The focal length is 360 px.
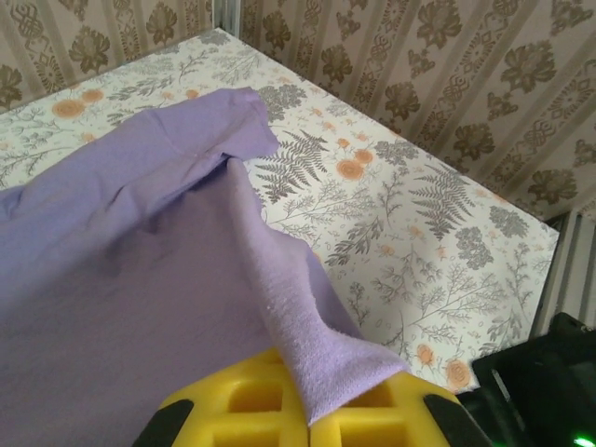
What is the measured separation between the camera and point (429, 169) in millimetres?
572

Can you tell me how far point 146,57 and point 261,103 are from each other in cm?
22.8

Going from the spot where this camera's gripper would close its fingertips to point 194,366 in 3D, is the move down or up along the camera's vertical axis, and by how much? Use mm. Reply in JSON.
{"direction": "down", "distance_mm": 96}

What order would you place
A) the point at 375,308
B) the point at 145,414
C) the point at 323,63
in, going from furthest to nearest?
the point at 323,63 → the point at 375,308 → the point at 145,414

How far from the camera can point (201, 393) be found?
0.07 metres

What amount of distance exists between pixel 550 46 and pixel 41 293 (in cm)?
66.0

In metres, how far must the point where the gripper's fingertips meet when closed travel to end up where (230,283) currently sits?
0.30

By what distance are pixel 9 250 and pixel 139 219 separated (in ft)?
0.40

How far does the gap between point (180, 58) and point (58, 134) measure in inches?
9.83

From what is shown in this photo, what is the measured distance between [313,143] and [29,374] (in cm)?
43.5

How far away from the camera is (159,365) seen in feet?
1.07

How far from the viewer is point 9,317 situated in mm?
329

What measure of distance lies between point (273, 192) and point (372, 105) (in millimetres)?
311

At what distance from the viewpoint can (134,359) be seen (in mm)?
326

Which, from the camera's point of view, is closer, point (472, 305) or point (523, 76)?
point (472, 305)

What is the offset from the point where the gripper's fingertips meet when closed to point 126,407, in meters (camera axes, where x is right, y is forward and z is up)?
(-0.149, 0.209, -0.120)

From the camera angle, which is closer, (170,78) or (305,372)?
(305,372)

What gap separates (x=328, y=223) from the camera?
473 millimetres

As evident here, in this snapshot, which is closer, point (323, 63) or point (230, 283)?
point (230, 283)

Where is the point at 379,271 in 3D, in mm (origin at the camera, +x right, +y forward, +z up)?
(96, 444, -58)

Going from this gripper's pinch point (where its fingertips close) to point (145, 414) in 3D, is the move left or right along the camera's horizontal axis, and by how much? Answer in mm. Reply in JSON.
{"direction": "left", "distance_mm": 132}

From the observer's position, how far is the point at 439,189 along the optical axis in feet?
1.80

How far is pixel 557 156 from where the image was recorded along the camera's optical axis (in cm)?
54.2

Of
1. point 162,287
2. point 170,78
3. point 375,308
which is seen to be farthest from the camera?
point 170,78

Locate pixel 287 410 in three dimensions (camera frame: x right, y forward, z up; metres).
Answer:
(-0.002, 0.061, -0.031)

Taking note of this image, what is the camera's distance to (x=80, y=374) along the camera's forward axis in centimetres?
31.3

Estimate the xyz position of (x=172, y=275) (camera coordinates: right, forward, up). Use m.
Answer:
(-0.134, 0.378, -0.053)
